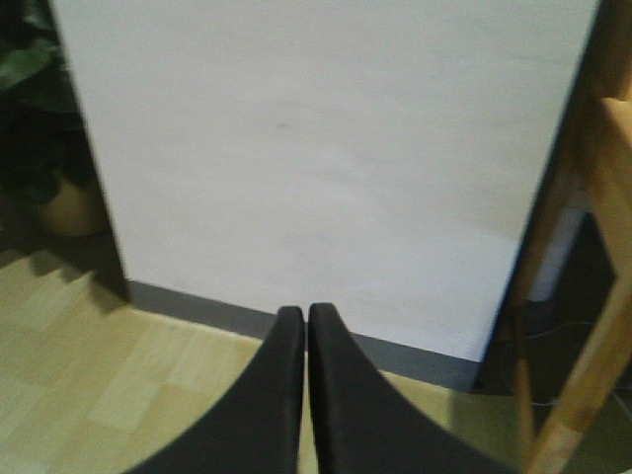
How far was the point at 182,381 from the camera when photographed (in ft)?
3.937

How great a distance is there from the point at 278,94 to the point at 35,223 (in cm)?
123.3

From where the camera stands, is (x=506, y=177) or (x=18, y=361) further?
(x=18, y=361)

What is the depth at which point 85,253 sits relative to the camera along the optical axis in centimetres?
157.8

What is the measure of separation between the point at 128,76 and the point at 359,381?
98.3 cm

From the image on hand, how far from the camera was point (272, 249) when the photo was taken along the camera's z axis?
3.617 ft

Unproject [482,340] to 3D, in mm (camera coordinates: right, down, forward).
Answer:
(394, 276, 1091)

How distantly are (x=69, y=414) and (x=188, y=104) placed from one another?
760 mm

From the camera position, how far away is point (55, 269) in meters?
1.520

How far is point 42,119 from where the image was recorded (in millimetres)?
1286

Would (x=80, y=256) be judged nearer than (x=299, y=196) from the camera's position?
No

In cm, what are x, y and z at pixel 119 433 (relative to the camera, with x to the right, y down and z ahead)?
(-41.0, 48.1, 109.1)

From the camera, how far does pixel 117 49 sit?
0.923 m

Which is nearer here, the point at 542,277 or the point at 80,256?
the point at 542,277

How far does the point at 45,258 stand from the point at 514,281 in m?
1.382

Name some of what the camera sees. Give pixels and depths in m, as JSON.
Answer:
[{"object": "white wall", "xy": [316, 168], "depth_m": 0.950}]

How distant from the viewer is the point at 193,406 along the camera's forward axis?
3.761ft

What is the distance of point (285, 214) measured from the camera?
1.037m
